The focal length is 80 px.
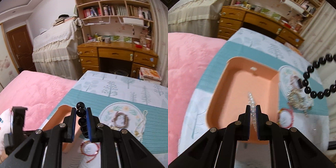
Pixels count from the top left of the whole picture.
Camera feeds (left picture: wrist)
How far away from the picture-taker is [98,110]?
33.0cm

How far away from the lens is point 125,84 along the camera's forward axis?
0.428 metres

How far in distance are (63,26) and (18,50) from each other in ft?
7.386

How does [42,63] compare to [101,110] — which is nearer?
[101,110]

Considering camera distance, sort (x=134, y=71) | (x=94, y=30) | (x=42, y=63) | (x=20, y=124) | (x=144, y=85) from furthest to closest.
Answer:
1. (x=42, y=63)
2. (x=94, y=30)
3. (x=134, y=71)
4. (x=144, y=85)
5. (x=20, y=124)

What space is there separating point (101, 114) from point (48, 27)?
2.303 m

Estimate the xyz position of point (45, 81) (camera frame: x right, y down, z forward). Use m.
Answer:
(-0.452, -0.038, 0.859)

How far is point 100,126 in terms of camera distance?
0.071 metres

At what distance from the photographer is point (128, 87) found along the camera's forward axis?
40.5cm

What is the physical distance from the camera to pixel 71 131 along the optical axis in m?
0.066

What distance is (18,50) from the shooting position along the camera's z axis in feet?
6.673

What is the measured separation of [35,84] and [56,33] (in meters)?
1.074

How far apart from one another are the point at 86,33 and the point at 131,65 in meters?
0.949

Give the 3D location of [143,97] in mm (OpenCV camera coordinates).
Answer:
(315, 63, 327)

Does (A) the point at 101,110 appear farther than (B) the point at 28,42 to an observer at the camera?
No

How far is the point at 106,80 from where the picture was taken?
1.587ft

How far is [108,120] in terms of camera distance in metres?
0.284
